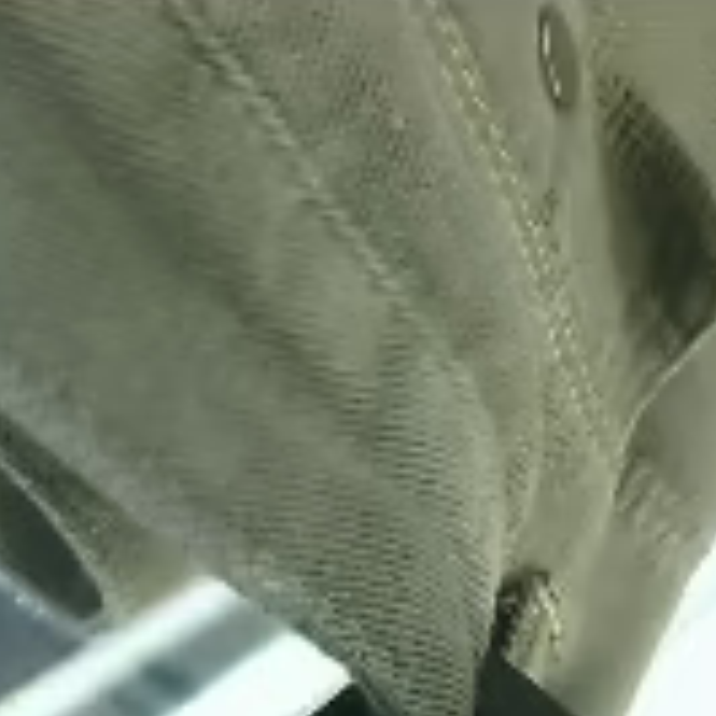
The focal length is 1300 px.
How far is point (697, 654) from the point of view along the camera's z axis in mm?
517

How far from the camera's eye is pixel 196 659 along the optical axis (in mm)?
317

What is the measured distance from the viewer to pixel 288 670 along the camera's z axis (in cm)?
34.2

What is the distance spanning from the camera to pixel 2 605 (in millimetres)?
273

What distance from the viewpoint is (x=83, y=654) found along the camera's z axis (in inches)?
11.50

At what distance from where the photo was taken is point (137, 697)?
12.09 inches

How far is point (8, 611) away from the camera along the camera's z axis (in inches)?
10.78

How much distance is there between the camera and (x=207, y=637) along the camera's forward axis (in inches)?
12.51
